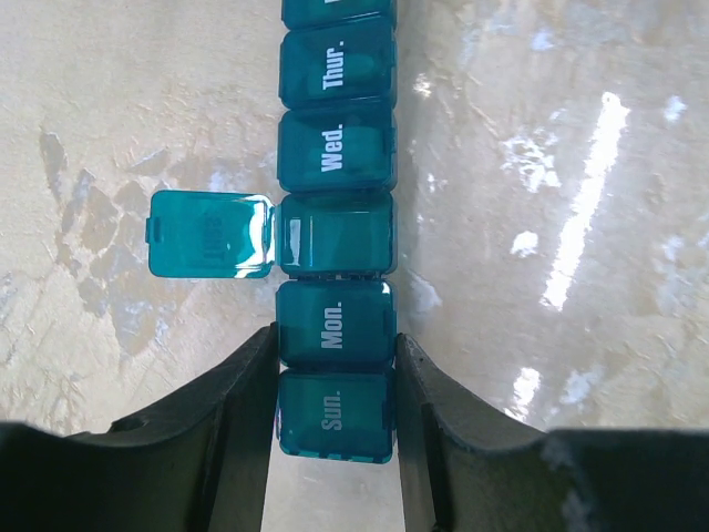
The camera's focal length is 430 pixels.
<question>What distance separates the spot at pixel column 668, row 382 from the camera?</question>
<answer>About 16.0 centimeters</answer>
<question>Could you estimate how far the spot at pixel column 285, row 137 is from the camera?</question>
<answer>About 14.0 centimeters</answer>
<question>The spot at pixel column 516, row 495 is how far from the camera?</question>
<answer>About 4.0 centimeters</answer>
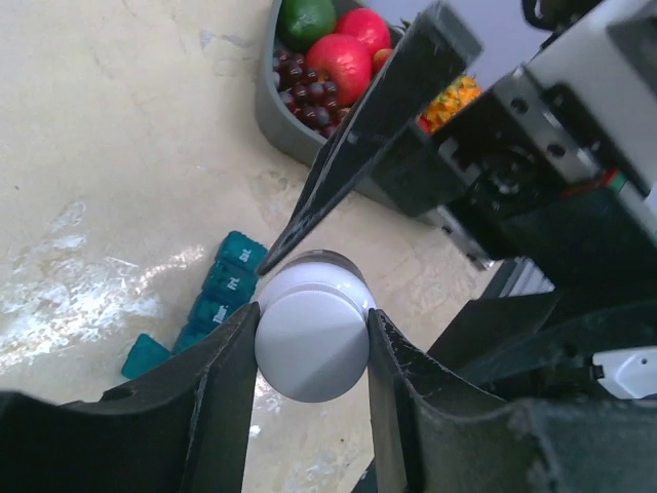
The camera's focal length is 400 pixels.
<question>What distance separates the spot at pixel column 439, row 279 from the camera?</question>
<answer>About 53.6 centimeters</answer>
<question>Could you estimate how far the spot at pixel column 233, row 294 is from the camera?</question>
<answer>About 32.9 centimeters</answer>
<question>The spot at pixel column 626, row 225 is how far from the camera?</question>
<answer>About 13.1 centimeters</answer>
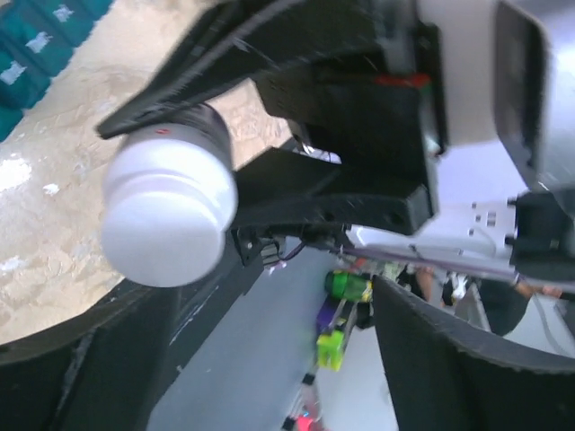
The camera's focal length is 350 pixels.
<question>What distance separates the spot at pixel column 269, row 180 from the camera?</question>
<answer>About 17.4 centimeters</answer>
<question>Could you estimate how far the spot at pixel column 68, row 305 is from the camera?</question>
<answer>About 28.5 centimeters</answer>
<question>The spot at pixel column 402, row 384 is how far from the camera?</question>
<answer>About 10.5 centimeters</answer>
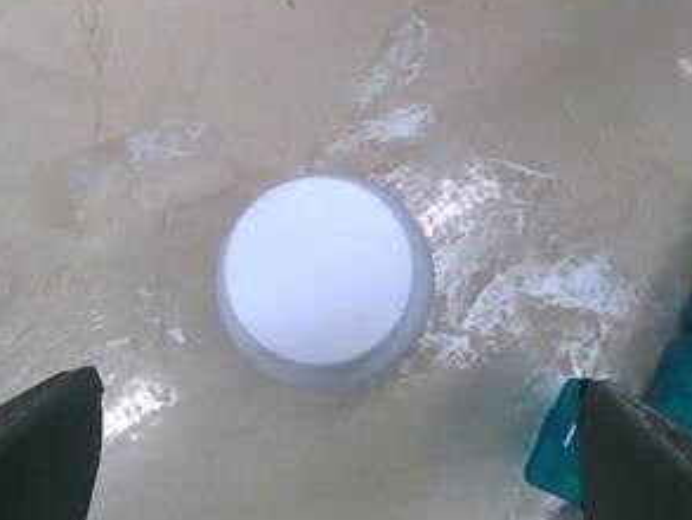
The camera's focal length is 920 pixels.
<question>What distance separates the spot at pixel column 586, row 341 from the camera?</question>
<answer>About 27.0 centimeters</answer>
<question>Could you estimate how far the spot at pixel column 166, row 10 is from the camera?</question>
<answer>About 28.4 centimeters</answer>
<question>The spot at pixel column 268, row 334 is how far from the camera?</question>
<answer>About 18.6 centimeters</answer>
